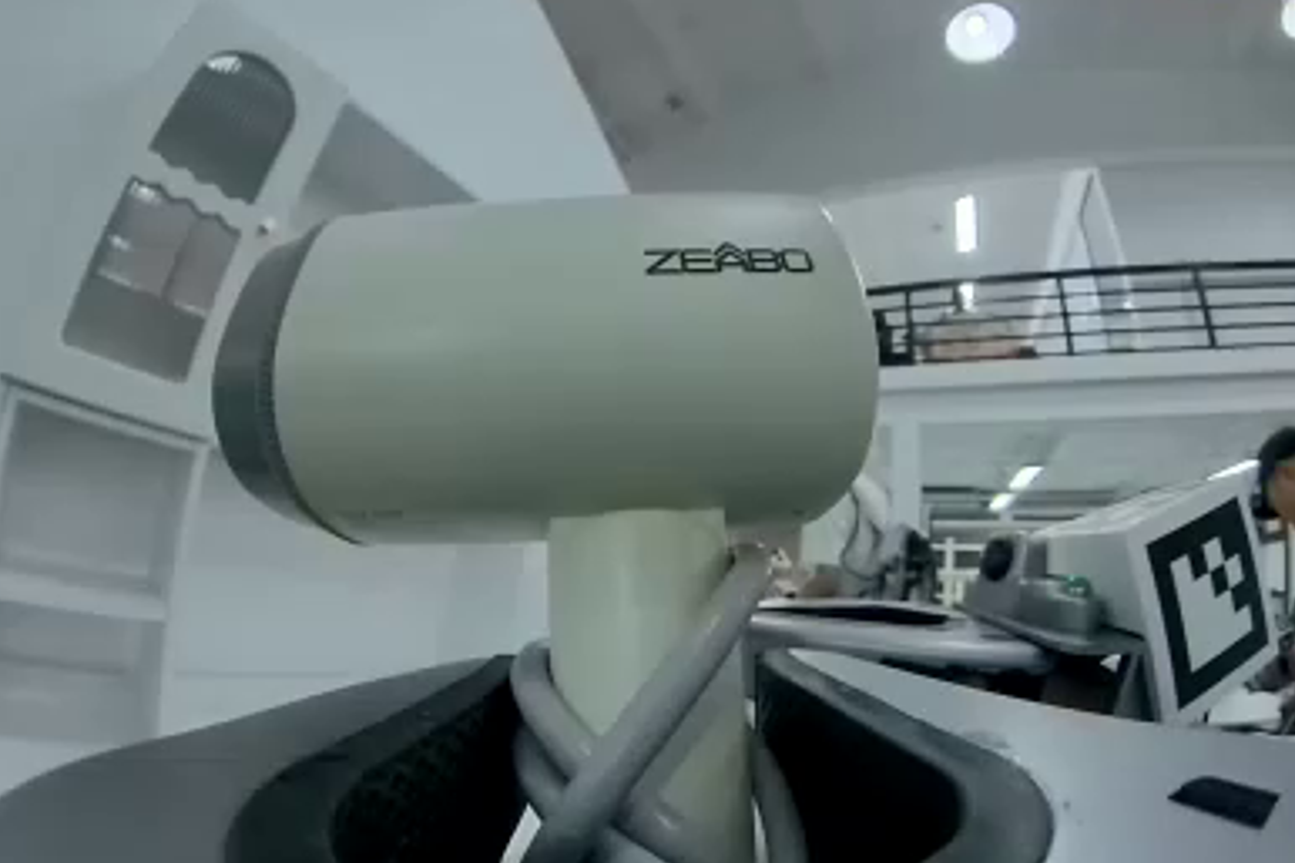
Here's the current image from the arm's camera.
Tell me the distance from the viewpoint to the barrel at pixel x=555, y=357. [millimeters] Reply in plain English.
The barrel at pixel x=555, y=357 sits 76 mm from the camera.
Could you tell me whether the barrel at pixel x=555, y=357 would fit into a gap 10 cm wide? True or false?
True.
